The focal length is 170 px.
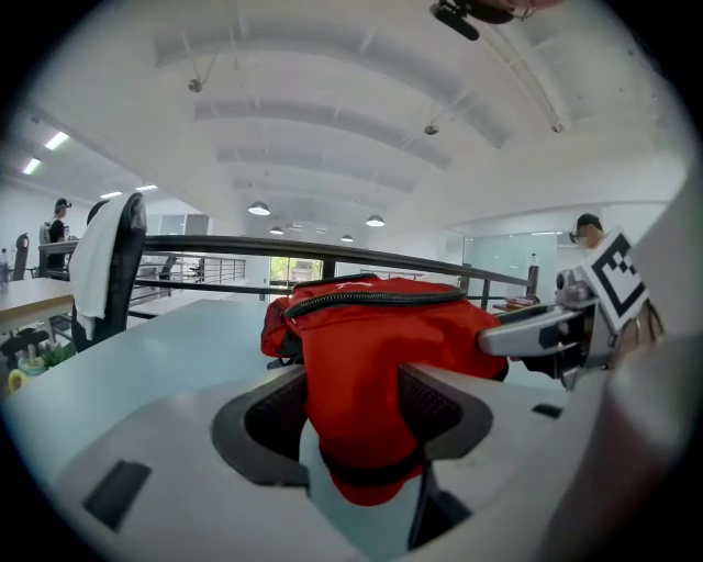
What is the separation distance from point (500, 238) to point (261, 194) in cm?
769.7

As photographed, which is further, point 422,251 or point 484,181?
point 422,251

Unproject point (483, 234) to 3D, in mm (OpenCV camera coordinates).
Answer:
(3874, -1385, 4095)

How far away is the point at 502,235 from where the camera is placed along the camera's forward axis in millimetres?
3669

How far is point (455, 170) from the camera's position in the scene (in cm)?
315.2

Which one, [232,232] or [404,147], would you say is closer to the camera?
[404,147]

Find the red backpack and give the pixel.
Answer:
(368,361)

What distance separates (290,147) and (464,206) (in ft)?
13.98

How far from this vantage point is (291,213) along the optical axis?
6359 mm

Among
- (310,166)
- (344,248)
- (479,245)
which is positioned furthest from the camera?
(479,245)

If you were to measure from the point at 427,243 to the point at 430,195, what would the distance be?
1324mm

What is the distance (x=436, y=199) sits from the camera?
12.605ft

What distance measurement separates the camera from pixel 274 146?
10.165 ft

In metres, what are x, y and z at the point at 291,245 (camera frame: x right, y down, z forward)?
(-0.276, -0.159, 0.708)

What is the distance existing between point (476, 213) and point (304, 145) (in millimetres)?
4105

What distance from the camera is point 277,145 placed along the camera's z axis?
308.1 centimetres

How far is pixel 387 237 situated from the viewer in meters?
6.32

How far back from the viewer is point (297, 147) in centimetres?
322.3
